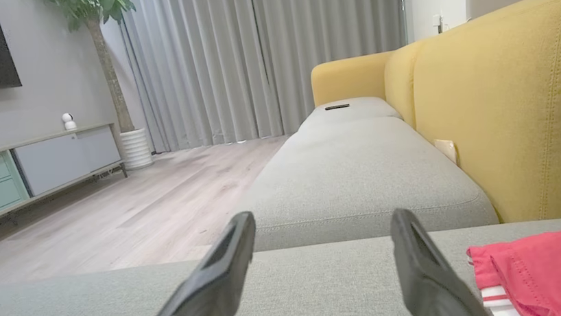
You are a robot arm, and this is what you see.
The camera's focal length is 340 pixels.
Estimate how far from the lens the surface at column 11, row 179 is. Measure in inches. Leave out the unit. 85
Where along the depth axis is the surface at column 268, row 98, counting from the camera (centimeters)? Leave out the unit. 390
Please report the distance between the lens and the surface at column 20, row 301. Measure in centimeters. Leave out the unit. 48
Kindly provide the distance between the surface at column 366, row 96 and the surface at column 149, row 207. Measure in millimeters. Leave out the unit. 1843
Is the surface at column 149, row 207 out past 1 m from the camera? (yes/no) yes
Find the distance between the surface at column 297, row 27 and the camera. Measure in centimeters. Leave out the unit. 366
